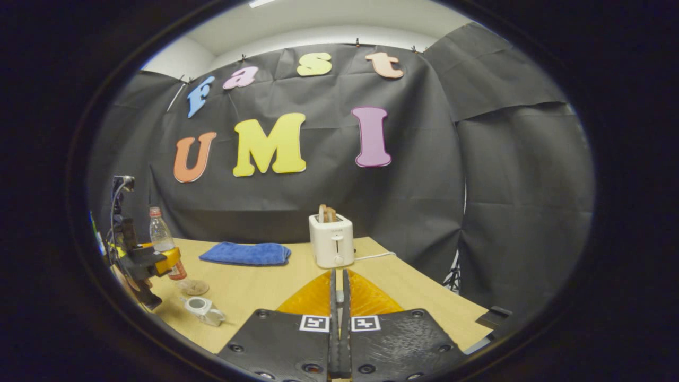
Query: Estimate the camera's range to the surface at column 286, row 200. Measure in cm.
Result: Around 72.9 centimeters.
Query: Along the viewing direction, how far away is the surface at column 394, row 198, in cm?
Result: The surface at column 394, row 198 sits about 74.0 centimeters away.
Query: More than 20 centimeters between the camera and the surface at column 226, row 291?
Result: yes
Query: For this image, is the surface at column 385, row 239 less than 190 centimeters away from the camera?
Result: yes
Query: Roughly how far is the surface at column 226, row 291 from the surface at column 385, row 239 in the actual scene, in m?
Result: It's about 0.690 meters.
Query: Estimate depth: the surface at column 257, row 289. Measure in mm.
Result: The surface at column 257, row 289 sits about 389 millimeters away.
